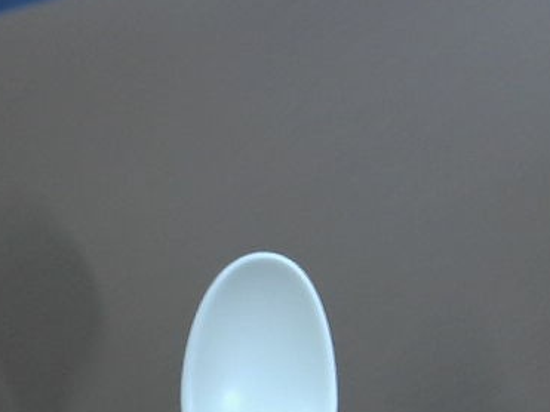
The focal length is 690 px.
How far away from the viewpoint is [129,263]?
21.4 cm

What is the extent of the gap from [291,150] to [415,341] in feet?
0.249

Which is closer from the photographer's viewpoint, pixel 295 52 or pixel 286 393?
pixel 286 393

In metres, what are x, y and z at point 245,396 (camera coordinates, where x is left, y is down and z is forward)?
(0.007, 0.044, 0.158)

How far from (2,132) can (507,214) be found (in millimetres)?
172

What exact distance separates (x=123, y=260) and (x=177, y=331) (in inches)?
1.10

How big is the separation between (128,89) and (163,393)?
0.098 meters

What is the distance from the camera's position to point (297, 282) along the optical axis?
18.1 cm

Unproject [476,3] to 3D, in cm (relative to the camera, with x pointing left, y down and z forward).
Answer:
(-7.2, -7.3, 25.8)

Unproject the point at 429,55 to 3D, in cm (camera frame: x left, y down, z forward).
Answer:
(-5.4, -5.3, 25.0)

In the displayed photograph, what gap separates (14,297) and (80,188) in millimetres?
39

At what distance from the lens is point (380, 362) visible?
0.750 feet

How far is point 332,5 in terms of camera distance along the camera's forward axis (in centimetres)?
24.4

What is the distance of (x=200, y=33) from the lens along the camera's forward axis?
0.231 m

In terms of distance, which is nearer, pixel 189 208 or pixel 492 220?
pixel 189 208

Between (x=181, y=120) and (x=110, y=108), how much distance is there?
0.92 inches

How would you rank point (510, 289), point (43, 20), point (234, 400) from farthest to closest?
1. point (510, 289)
2. point (43, 20)
3. point (234, 400)

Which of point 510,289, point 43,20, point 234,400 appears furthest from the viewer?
point 510,289

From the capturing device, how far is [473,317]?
0.239m

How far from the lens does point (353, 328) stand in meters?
0.228

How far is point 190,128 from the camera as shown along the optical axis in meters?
0.226

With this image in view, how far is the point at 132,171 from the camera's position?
0.219 m

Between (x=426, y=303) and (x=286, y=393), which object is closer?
(x=286, y=393)
